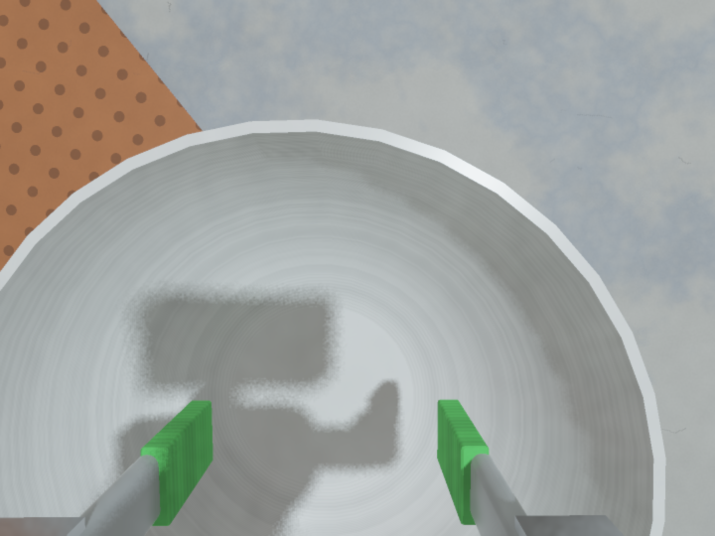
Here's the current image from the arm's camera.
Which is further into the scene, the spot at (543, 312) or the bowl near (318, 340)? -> the bowl near (318, 340)
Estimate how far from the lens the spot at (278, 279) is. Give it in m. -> around 0.171 m
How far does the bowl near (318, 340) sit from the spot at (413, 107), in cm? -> around 10.8 cm
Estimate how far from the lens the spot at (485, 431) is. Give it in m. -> around 0.161 m
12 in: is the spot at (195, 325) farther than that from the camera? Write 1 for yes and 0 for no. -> 0
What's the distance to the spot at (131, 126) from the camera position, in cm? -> around 17.8 cm
